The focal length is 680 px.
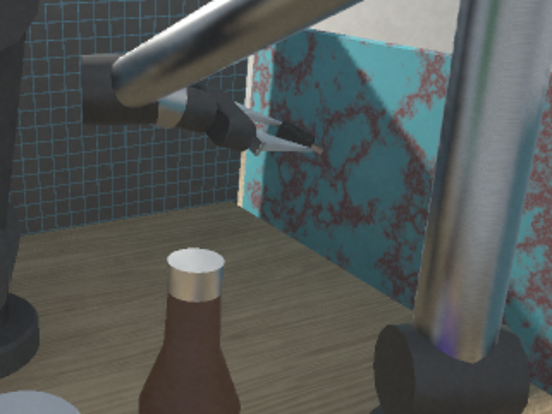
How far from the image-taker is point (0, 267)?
55.8 centimetres

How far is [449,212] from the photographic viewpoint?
1.591 feet

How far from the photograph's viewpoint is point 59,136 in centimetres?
89.9

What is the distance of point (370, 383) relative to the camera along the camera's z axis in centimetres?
67.0
